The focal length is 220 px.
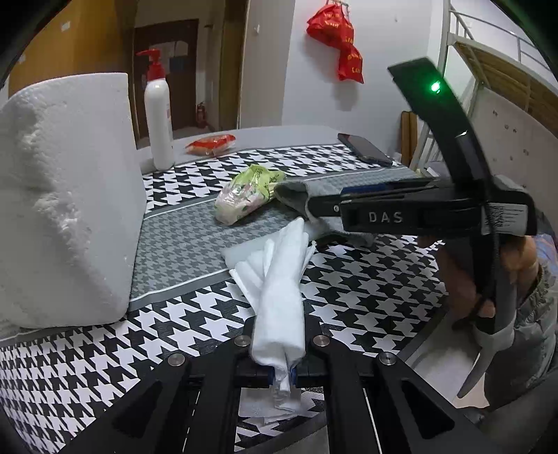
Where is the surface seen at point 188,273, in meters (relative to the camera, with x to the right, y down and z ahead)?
(-0.074, 0.025, 0.161)

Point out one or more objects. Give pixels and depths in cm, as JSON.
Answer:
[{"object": "white cloth", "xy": [279, 297], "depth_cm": 7.8}, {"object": "sock", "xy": [296, 196], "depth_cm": 21.2}]

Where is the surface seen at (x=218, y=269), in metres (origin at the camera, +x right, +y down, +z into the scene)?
(-0.050, 0.021, 0.168)

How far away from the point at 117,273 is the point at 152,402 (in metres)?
0.111

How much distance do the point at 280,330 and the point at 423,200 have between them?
0.289 feet

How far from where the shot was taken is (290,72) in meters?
1.000

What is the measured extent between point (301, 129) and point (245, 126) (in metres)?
1.522

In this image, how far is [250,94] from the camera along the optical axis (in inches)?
58.34

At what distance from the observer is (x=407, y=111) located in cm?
160.9

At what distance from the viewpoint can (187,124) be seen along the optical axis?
303.5 cm

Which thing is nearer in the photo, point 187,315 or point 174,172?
point 187,315

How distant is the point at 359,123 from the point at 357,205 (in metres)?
1.792

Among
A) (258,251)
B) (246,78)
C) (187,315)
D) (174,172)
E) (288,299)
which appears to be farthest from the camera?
(246,78)

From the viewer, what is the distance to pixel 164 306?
0.450 feet

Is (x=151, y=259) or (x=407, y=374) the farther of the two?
(x=151, y=259)

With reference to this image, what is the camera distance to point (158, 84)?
20.3cm

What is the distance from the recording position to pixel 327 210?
0.174 metres

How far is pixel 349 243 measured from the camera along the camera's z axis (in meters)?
0.204
